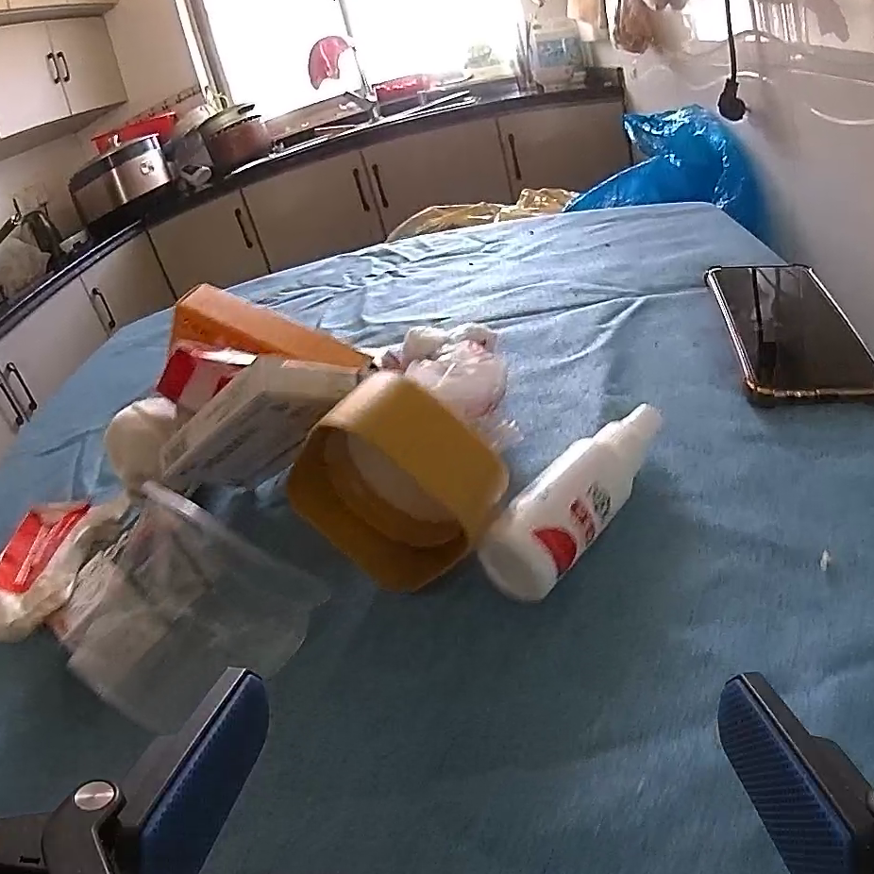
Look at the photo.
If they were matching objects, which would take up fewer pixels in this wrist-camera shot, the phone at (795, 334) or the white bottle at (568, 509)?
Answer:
the phone
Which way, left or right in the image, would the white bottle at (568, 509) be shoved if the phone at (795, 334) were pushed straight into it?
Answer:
left
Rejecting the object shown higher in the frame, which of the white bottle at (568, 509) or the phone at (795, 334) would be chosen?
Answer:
the white bottle
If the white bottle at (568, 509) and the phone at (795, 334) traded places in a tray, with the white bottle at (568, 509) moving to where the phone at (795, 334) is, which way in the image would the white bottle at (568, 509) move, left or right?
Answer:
right
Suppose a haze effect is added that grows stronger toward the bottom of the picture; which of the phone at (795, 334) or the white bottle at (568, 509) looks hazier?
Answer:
the white bottle
